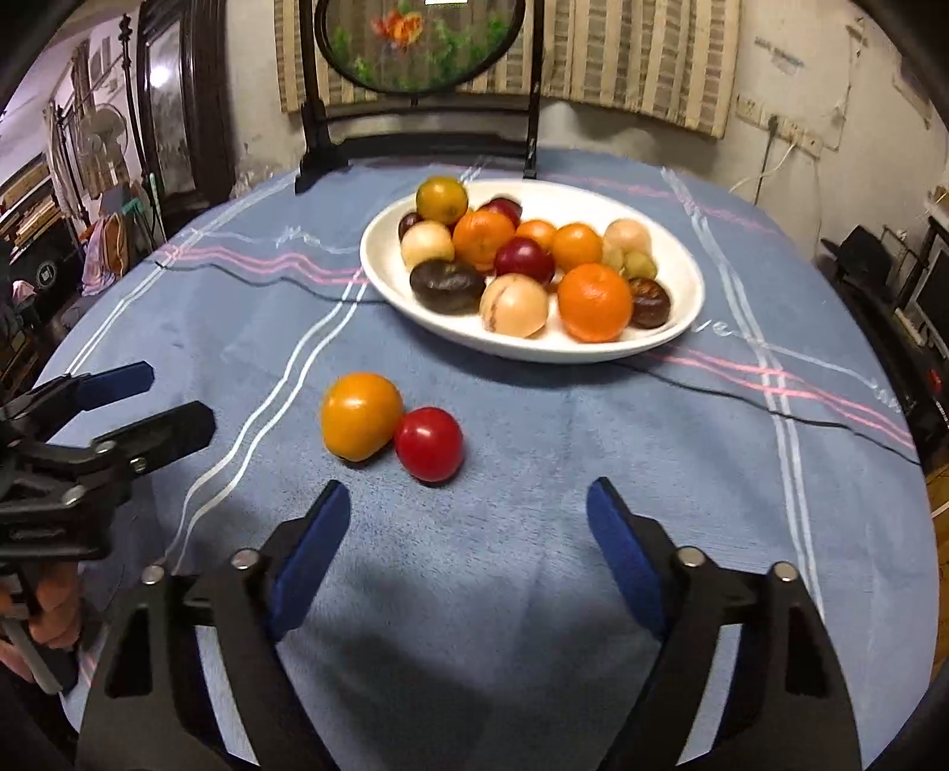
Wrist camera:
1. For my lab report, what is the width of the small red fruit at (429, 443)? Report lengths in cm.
It's about 3 cm across.
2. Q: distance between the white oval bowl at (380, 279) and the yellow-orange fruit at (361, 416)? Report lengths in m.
Around 0.10 m, point to point.
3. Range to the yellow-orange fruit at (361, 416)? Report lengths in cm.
I'd say 15 cm.
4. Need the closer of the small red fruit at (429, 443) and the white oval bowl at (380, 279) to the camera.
Pretty sure it's the small red fruit.
